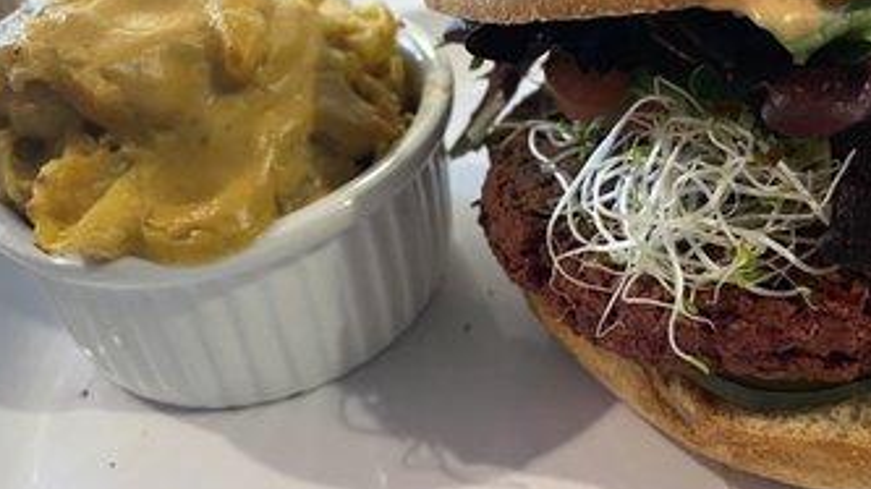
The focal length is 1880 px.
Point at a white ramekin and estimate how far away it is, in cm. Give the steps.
Position in the image: (273, 281)
Endpoints: (79, 343), (445, 213)
Size in the image = sqrt((445 - 79)^2 + (343 - 213)^2) = 388 px
Actual size ≈ 7.4 cm
Depth = focal length * actual size / size in the image = 1880 * 7.4 / 388 = 35.9 cm
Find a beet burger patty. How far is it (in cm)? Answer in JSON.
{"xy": [853, 309], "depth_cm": 30.9}
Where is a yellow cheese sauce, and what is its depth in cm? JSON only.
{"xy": [173, 108], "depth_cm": 32.6}
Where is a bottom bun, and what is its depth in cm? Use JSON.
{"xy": [859, 424], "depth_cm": 31.8}
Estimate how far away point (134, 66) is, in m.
0.325
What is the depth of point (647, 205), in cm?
32.7
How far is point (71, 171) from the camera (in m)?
0.328
